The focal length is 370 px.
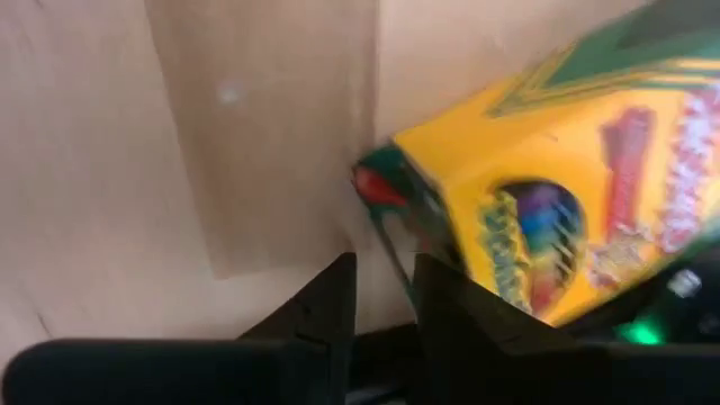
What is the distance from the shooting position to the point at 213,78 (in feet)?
0.244

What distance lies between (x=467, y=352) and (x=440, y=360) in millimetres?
17

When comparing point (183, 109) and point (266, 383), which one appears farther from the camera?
point (183, 109)

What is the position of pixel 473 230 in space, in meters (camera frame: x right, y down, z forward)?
(0.025, 0.005, 0.078)

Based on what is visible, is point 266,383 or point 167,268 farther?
point 167,268

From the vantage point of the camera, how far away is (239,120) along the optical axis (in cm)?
8.0

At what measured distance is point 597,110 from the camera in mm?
74

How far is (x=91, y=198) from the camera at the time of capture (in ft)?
0.259

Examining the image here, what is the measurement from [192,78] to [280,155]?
0.081 ft

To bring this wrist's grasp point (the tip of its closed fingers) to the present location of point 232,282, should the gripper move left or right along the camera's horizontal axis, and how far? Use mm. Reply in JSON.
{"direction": "left", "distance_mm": 45}

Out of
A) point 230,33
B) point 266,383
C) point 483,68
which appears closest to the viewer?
point 266,383

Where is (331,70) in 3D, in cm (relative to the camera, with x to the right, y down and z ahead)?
(-0.6, -3.0, 8.1)

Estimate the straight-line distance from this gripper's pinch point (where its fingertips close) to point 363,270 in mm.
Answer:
10

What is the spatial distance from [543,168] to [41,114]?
0.100 m

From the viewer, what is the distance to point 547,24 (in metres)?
0.091

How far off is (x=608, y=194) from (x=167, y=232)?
0.349 ft

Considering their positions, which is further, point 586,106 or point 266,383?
point 586,106

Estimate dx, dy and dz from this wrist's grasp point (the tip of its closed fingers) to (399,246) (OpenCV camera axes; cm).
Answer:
(0.2, -0.6, 0.1)

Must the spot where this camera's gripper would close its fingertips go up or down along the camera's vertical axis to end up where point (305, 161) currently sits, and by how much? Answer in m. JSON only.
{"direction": "up", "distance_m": 0.029}

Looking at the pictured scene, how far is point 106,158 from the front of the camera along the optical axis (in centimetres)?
7.6

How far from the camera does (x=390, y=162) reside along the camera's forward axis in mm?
88

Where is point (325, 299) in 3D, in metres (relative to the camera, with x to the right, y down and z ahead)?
(-0.006, 0.019, 0.073)

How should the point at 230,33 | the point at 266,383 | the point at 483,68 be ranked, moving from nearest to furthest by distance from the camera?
1. the point at 266,383
2. the point at 230,33
3. the point at 483,68

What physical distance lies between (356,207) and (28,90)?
0.073 m

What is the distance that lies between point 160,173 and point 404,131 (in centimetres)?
5.8

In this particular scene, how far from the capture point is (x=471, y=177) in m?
0.072

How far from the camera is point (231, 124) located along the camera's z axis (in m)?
0.080
